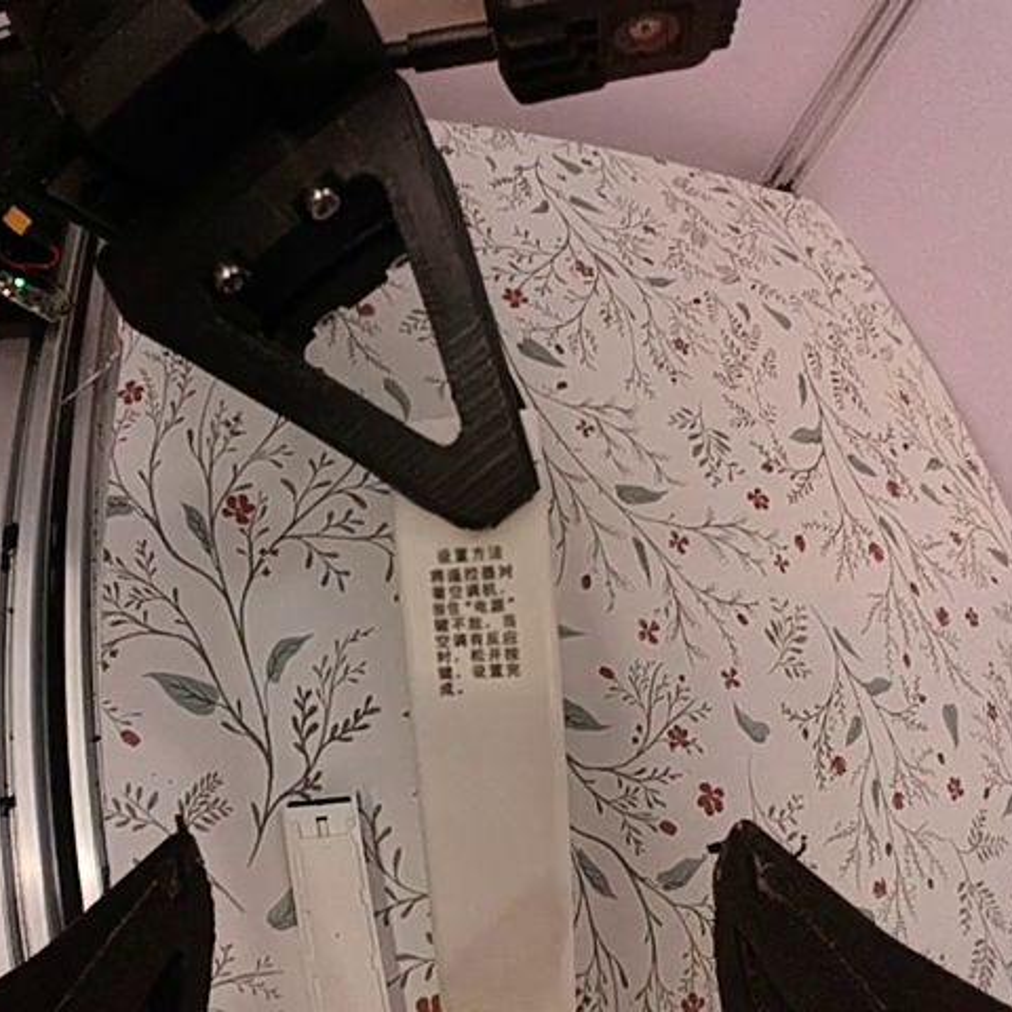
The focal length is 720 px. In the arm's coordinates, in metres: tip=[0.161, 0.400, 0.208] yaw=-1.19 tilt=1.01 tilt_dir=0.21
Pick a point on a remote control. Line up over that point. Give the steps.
Remote control: pixel (338, 911)
Going straight down, the gripper lands at: (410, 876)
Offset right in the image ≈ 0.000 m
Offset up in the image ≈ -0.010 m
Image right, in the arm's axes = (cos(yaw), sin(yaw)) = (cos(-1.19), sin(-1.19)) = (0.372, -0.928)
Image up, in the arm's axes = (-sin(yaw), cos(yaw)) = (0.928, 0.372)
Move = offset right · image right + offset up · image up = 0.000 · (0.372, -0.928) + (-0.010) · (0.928, 0.372) = (-0.009, -0.004) m
Target = tip + move = (0.161, 0.400) + (-0.009, -0.004) = (0.152, 0.396) m
Distance to move = √((-0.009)² + (-0.004)²) = 0.010 m
Lined up before the move (within 0.02 m)? 0.010 < 0.02, so yes
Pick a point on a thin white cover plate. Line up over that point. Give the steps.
Thin white cover plate: pixel (479, 696)
Going straight down, the gripper lands at: (410, 876)
Offset right in the image ≈ 0.009 m
Offset up in the image ≈ 0.032 m
Image right, in the arm's axes = (cos(yaw), sin(yaw)) = (cos(-1.19), sin(-1.19)) = (0.372, -0.928)
Image up, in the arm's axes = (-sin(yaw), cos(yaw)) = (0.928, 0.372)
Move = offset right · image right + offset up · image up = 0.009 · (0.372, -0.928) + 0.032 · (0.928, 0.372) = (0.033, 0.004) m
Target = tip + move = (0.161, 0.400) + (0.033, 0.004) = (0.194, 0.404) m
Distance to move = √(0.033² + 0.004²) = 0.033 m
Lined up before the move (within 0.02 m)? 0.033 ≥ 0.02, so no
